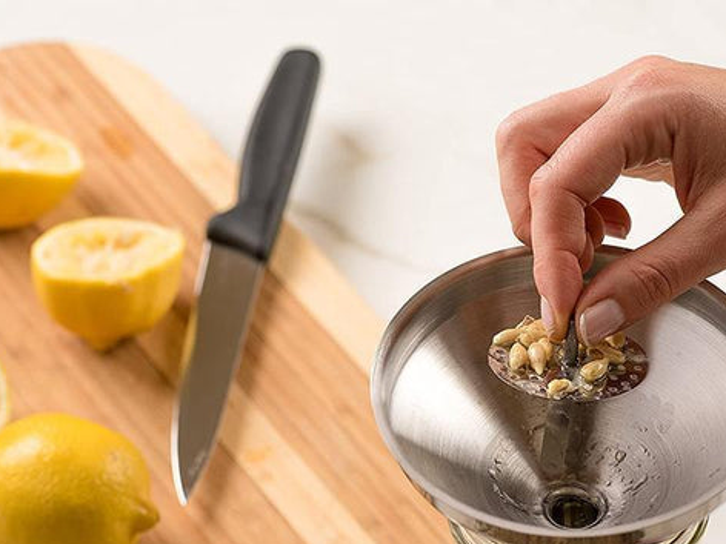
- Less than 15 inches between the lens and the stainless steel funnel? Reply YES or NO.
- NO.
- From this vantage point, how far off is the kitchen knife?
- About 43.8 inches.
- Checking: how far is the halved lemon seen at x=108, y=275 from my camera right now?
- About 42.6 inches.
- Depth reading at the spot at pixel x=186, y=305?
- About 44.1 inches.
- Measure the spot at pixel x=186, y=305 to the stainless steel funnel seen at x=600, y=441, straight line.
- About 11.9 inches.
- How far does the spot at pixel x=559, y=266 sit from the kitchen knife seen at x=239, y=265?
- About 11.8 inches.
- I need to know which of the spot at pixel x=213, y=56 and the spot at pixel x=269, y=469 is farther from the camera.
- The spot at pixel x=213, y=56.
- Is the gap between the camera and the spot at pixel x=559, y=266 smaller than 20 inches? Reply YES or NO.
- NO.
